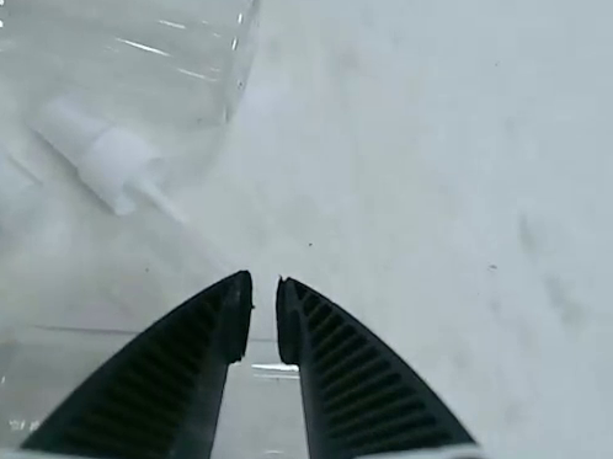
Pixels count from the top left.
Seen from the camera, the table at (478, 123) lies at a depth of 0.217 m.
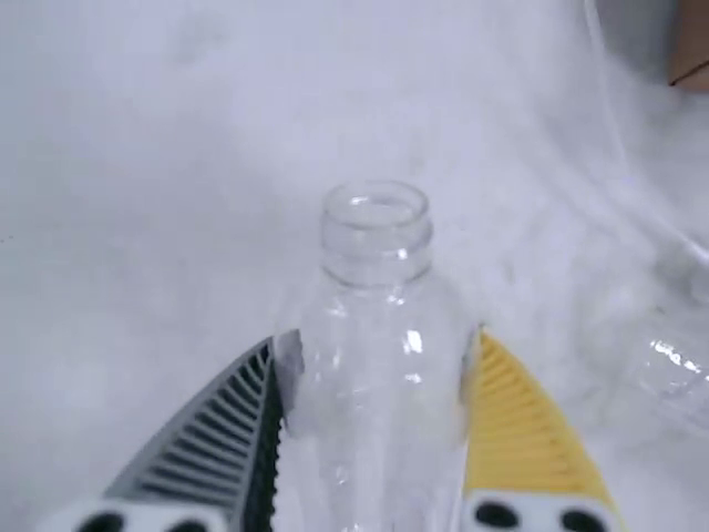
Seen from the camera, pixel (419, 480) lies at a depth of 0.148 m.
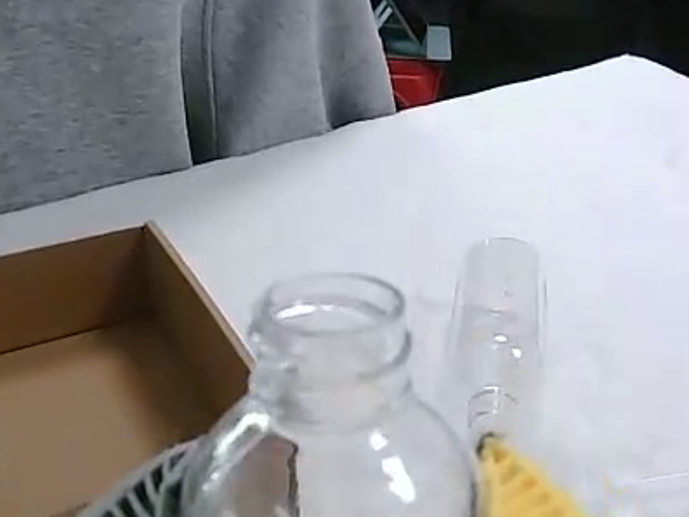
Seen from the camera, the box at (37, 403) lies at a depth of 0.400 m.
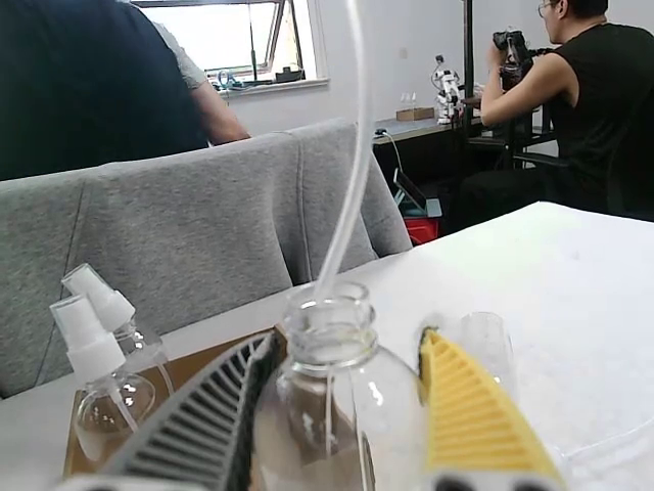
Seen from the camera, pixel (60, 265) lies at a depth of 0.449 m.
